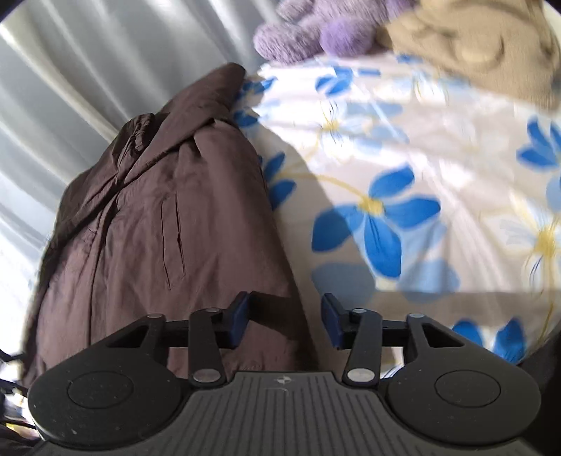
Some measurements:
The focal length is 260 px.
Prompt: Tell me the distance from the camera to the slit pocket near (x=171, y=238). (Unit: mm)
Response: 227 millimeters

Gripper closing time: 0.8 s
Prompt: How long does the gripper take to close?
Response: The gripper takes 0.8 s to close.

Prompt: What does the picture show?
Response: A dark brown garment lies on a white sheet with blue flowers, with a fluffy purple item and a tan cloth at the top and two black gripper fingers at the bottom.

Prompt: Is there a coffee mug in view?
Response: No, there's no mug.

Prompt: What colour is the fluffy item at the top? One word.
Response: Purple

